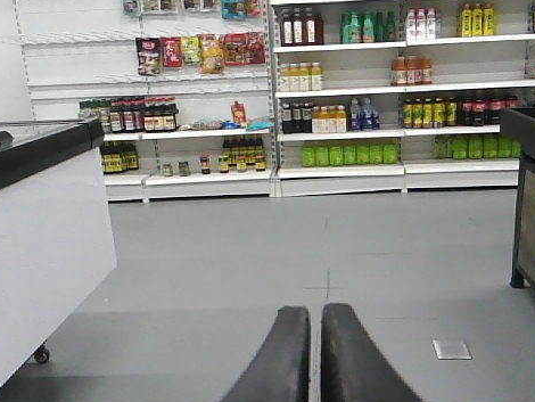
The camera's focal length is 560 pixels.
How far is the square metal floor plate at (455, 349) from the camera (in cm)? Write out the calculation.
Actual span ≈ 11.4 cm
Edges: (435, 349), (469, 349)
Span in the image = 469 - 435 = 34 px
Depth = focal length * actual span / span in the image = 560 * 11.4 / 34 = 187.8 cm
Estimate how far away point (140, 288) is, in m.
2.546
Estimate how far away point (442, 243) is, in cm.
292.2
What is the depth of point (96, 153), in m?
1.782
